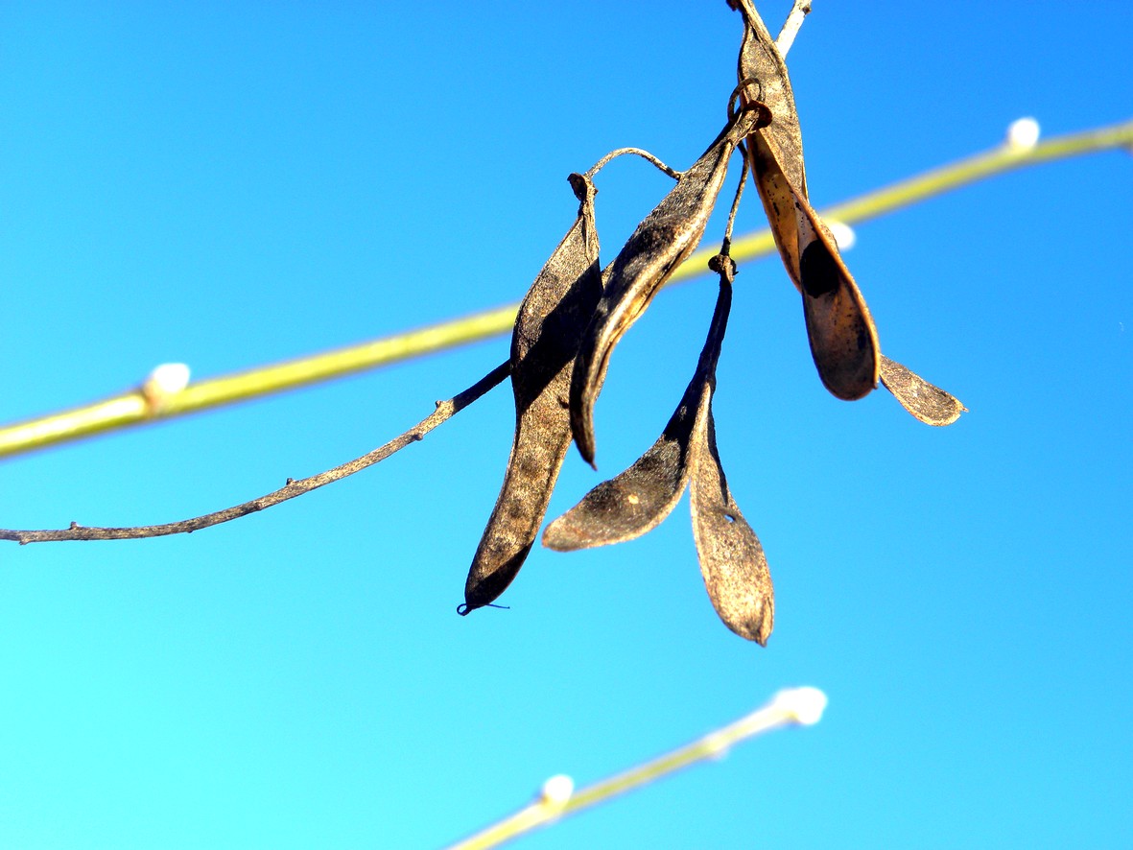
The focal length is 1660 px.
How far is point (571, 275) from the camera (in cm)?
23.7
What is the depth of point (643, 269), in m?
0.212
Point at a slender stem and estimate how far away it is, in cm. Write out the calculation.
Location: (636, 152)
Edge pixels: (590, 166), (680, 173)
Apparent size = √((680 - 590)² + (173 - 166)²) = 90 px
Actual size ≈ 1.3 cm
Depth = focal length × actual size / apparent size = 1660 × 1.3 / 90 = 24.0 cm
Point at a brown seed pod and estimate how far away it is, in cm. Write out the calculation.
Location: (538, 399)
Edge pixels: (487, 603), (589, 181)
Apparent size = √((589 - 487)² + (603 - 181)²) = 434 px
Actual size ≈ 6.2 cm
Depth = focal length × actual size / apparent size = 1660 × 6.2 / 434 = 23.7 cm
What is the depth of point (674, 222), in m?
0.216
